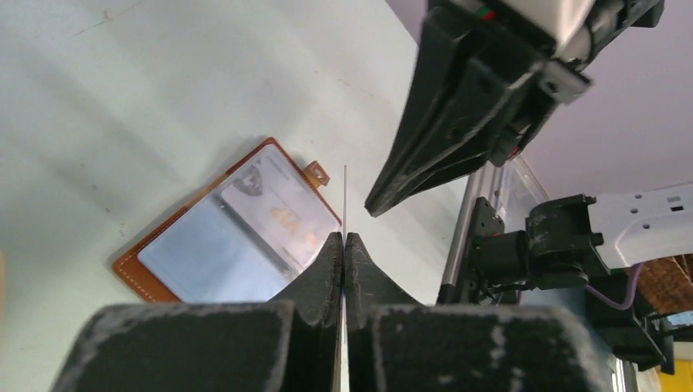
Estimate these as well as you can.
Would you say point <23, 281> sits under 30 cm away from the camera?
yes

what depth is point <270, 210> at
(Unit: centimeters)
27.2 cm

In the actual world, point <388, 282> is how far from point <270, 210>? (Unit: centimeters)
19.6 cm

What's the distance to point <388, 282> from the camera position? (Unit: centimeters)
9.0 cm

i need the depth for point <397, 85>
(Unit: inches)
18.5 in

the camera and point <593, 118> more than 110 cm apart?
no

